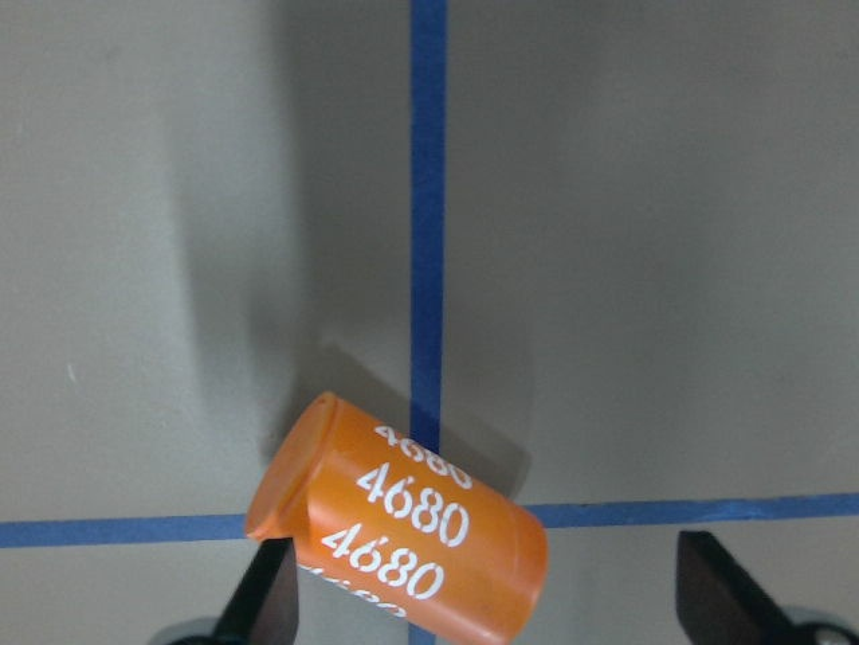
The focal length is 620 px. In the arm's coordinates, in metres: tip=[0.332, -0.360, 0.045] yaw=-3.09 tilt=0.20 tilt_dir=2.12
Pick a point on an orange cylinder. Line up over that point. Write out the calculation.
Orange cylinder: pixel (385, 520)
Going straight down, the gripper lands at: (478, 537)
Offset right in the picture ≈ -0.025 m
Offset up in the picture ≈ 0.010 m
Picture right, in the arm's axes = (cos(yaw), sin(yaw)) = (cos(-3.09), sin(-3.09)) = (-0.999, -0.052)
Picture up, in the arm's axes = (-sin(yaw), cos(yaw)) = (0.052, -0.999)
Move = offset right × picture right + offset up × picture up = -0.025 × (-0.999, -0.052) + 0.010 × (0.052, -0.999) = (0.025, -0.009) m
Goal = tip + move = (0.332, -0.360) + (0.025, -0.009) = (0.357, -0.369) m
Distance to move = √(0.025² + (-0.009)²) = 0.027 m
Lined up to begin with (within 0.02 m)? 0.027 ≥ 0.02, so no
